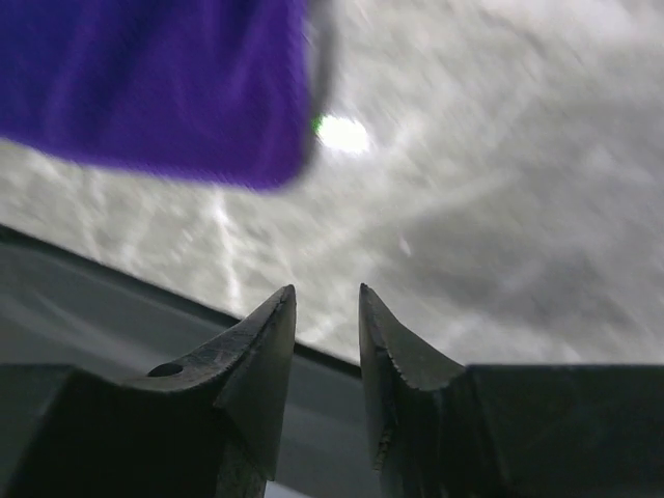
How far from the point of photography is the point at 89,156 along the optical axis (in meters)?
0.20

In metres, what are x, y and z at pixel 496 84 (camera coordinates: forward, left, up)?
(0.141, -0.054, 0.057)

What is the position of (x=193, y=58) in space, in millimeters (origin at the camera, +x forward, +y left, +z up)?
(165, 60, 77)

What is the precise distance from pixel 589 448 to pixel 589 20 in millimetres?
143

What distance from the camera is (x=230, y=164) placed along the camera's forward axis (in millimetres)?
180

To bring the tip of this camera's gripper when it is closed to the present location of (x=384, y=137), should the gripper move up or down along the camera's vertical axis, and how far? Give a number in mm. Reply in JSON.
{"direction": "up", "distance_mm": 61}

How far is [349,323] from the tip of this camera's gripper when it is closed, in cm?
6.0

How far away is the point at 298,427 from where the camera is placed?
0.25 meters

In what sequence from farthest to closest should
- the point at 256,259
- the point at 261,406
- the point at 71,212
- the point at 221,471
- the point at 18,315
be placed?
the point at 18,315, the point at 71,212, the point at 256,259, the point at 261,406, the point at 221,471

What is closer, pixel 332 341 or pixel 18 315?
pixel 332 341

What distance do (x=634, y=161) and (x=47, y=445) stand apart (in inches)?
6.73

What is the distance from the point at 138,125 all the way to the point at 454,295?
0.16 m

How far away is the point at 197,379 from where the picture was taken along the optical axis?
6.9 cm

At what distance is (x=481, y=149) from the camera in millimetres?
152

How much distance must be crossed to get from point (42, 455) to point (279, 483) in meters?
0.29

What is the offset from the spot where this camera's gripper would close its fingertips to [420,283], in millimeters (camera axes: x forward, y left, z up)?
(34, -41, 2)

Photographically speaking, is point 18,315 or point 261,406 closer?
point 261,406

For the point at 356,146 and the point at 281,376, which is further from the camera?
the point at 356,146

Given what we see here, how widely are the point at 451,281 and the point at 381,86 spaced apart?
8.6 centimetres

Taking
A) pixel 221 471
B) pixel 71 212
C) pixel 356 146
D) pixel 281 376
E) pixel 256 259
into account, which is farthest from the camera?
pixel 71 212

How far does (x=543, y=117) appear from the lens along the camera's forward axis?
0.465 ft

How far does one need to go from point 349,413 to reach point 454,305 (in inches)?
3.72

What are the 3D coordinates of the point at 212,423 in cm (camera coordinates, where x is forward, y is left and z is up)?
(6.3, 2.0, -2.8)

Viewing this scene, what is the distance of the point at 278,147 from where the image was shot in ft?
0.56

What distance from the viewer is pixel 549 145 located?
0.14m

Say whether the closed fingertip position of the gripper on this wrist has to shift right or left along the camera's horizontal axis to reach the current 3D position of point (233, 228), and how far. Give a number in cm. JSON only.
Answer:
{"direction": "left", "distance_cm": 4.7}

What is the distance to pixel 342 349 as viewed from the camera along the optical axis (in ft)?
0.70
